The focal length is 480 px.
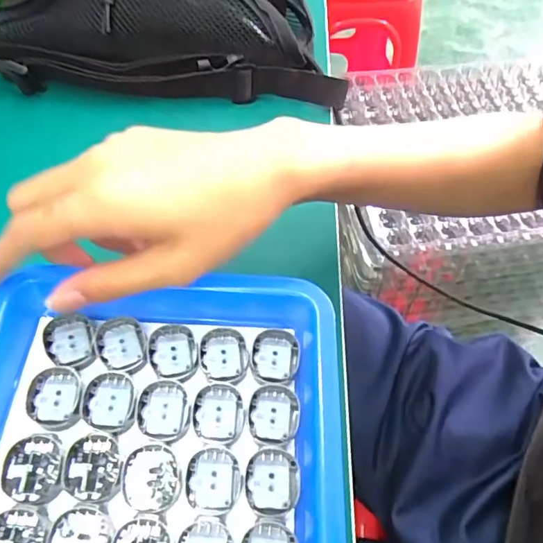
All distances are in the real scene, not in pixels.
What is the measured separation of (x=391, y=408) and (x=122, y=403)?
0.735 ft

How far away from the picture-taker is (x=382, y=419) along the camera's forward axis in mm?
378

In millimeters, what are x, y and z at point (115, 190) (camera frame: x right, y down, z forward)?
(-69, -36, 209)

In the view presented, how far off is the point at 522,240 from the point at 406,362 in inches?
9.64

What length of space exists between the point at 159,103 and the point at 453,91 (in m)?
0.436

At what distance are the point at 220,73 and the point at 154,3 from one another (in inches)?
3.13

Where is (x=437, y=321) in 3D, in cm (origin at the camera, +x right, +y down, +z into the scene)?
(23.1, 7.0, 67.1)

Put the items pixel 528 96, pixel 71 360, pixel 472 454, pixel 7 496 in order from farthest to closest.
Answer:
pixel 528 96, pixel 472 454, pixel 71 360, pixel 7 496

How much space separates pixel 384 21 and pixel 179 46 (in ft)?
2.613

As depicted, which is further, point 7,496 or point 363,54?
point 363,54

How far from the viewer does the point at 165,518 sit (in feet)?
0.673

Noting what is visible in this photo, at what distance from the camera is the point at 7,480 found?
20.7 centimetres

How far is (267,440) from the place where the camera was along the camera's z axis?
226 mm

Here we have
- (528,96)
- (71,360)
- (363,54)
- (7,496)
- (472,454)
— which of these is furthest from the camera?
(363,54)

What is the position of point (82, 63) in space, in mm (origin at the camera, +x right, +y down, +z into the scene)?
(-151, -166, 378)

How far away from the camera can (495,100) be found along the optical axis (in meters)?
0.645

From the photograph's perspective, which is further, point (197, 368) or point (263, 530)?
point (197, 368)

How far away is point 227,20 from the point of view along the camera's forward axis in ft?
1.234

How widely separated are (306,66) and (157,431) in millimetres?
316

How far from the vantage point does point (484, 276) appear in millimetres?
570

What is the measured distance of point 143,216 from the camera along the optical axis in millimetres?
212

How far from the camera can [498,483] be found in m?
0.346

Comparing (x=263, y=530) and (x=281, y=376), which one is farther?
(x=281, y=376)
